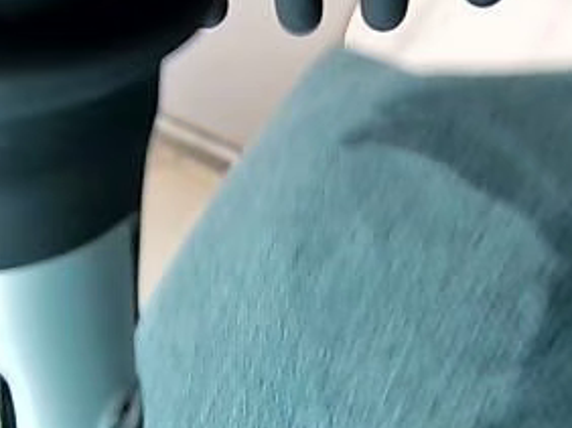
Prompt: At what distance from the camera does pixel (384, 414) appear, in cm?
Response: 11.0cm

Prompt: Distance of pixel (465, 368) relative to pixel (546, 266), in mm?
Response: 20mm

